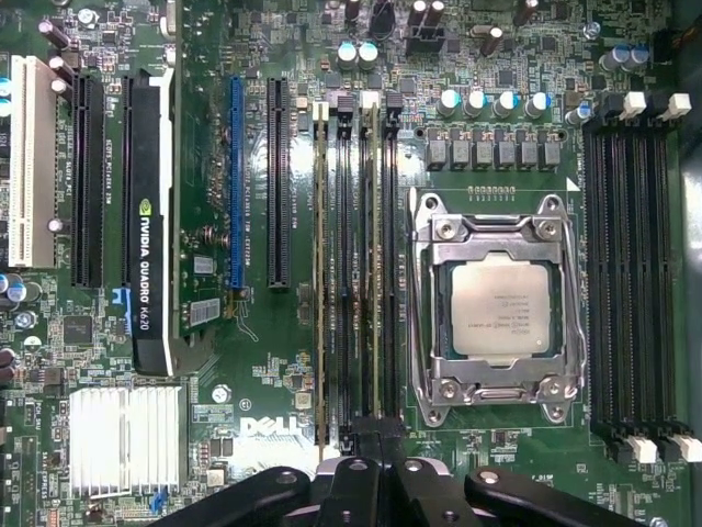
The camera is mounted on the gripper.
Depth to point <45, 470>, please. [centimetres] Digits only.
18.3

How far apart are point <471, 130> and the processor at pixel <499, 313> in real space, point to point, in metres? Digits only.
0.083

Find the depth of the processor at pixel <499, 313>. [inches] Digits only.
7.4

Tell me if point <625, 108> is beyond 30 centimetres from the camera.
No.

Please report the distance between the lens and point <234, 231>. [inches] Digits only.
7.2

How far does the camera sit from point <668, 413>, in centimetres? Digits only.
19.1

